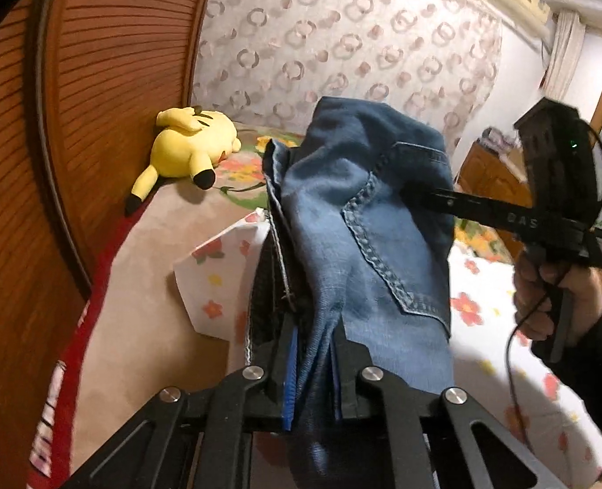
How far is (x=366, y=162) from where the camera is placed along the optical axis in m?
0.158

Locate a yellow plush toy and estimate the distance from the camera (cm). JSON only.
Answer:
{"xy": [193, 149], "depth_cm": 65.8}

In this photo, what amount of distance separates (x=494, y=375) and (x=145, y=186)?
830 mm

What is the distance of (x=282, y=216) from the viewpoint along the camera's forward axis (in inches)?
5.48

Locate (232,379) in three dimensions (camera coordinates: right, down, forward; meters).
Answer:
(-0.021, 0.040, 0.073)

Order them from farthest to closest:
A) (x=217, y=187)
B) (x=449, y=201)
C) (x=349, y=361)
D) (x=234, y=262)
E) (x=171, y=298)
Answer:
(x=217, y=187) → (x=171, y=298) → (x=234, y=262) → (x=449, y=201) → (x=349, y=361)

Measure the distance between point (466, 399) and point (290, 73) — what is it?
6.270ft

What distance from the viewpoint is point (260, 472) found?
0.127 meters

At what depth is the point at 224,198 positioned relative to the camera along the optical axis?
66.9 centimetres

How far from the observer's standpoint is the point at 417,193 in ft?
0.548

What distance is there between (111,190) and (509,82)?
8.432 ft

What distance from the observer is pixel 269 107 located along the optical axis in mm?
1709

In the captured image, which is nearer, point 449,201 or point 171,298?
point 449,201

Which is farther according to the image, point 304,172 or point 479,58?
point 479,58

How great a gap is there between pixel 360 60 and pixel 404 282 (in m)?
1.880

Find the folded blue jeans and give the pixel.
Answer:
(364, 241)

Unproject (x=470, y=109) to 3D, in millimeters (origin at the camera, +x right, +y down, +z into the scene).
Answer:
(1286, -1063, 1596)

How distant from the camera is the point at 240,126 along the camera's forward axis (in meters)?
1.111

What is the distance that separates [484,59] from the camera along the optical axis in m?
1.316
